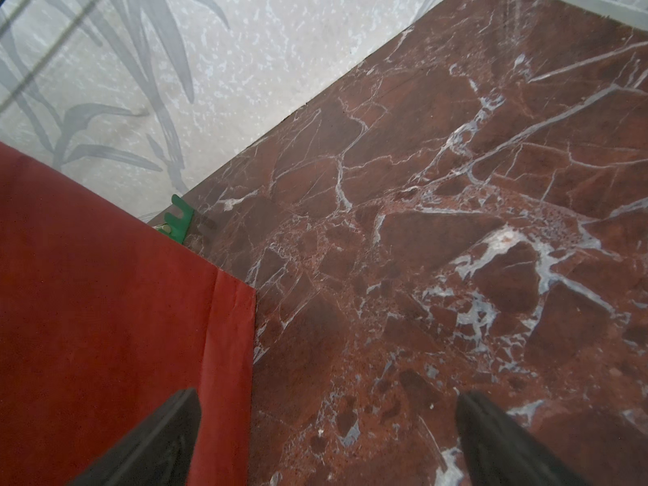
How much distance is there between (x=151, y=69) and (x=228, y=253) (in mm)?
271

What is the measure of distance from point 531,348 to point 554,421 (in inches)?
1.42

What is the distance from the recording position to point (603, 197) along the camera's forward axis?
182mm

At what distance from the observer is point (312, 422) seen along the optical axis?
0.211 m

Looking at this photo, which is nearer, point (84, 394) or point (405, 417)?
point (84, 394)

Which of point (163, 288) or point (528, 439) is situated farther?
point (163, 288)

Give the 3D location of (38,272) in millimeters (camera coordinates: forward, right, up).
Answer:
(136, -142, -14)

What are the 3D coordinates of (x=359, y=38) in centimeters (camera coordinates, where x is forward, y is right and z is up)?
(41.6, 5.5, 29.0)

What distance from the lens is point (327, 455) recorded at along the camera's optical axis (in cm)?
19.5

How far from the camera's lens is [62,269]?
146mm

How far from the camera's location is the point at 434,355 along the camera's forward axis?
19.0cm

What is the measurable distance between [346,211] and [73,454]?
0.248m

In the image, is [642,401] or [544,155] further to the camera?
[544,155]

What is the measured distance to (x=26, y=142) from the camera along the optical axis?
16.34 inches

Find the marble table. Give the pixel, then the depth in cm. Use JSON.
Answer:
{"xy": [492, 211], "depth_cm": 21.5}

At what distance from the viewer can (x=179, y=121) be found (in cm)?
44.1

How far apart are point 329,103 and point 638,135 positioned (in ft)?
1.040

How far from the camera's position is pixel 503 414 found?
0.253 feet
